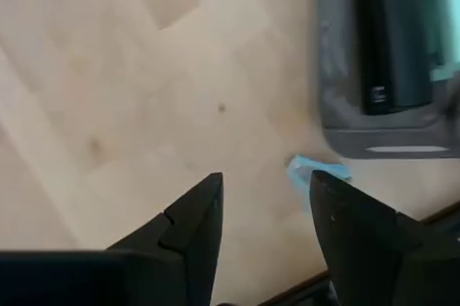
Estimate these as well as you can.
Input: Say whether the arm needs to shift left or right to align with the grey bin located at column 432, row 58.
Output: Right
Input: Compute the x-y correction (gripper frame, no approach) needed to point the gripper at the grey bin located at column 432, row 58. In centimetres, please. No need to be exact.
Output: Right by 14 centimetres and up by 2 centimetres
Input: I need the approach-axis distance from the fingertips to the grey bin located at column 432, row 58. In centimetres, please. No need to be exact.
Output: ~15 centimetres
